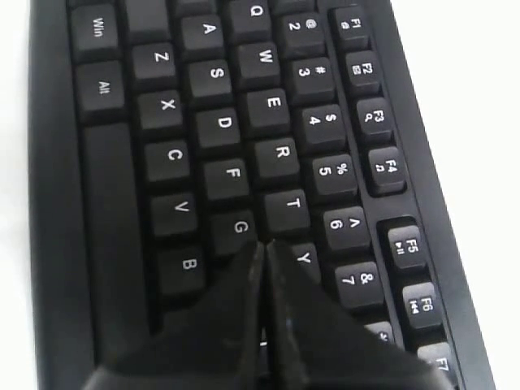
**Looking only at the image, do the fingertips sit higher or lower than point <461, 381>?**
Higher.

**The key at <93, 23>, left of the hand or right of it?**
Left.

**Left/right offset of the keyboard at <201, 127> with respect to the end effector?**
Left 0.9 inches.

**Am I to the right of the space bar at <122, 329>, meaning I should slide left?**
Yep.

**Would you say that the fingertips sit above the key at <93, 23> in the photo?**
Nope.

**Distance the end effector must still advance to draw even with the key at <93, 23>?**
2.4 inches.

